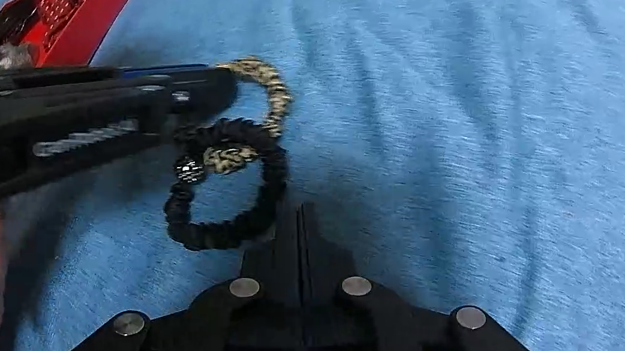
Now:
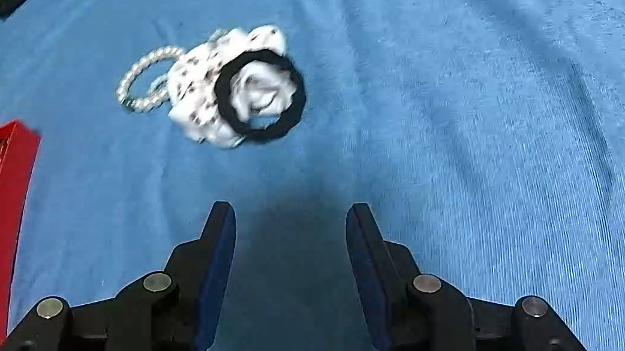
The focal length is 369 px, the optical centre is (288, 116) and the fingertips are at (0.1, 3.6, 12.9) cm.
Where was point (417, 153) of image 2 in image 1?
[548, 5]
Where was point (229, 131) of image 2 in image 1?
out of view
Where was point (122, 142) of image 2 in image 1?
out of view
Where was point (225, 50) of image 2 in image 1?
out of view
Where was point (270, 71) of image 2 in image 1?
out of view
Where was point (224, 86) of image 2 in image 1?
out of view
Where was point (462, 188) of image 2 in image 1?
[588, 36]
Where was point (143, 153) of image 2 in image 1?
out of view
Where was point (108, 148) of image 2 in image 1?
out of view
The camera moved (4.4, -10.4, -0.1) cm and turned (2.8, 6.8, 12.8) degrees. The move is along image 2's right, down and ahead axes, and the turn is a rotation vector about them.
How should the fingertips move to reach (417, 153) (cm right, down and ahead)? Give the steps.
Same point in image 1: (548, 5)
Lens distortion: too large to triangulate
Depth ~ 18.4 cm
Right of the camera ~ 6.7 cm
Down from the camera ~ 1.9 cm
Offset = (right, down, depth) - fingertips = (6.7, 1.9, 18.4) - (0.1, 3.6, 12.9) = (6.6, -1.7, 5.5) cm
Is that point where the fingertips would close? no
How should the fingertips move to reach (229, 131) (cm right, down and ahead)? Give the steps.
Same point in image 1: out of view, so can't triangulate
Depth ~ 21.2 cm
Right of the camera = (x - centre x) * depth / focal length = (229 - 288) * 21.2 / 369 = -3.4 cm
Down from the camera = (y - centre y) * depth / focal length = (131 - 116) * 21.2 / 369 = 0.9 cm
Offset = (right, down, depth) - fingertips = (-3.4, 0.9, 21.2) - (0.1, 3.6, 12.9) = (-3.5, -2.7, 8.3) cm
Is that point where the fingertips would close? no
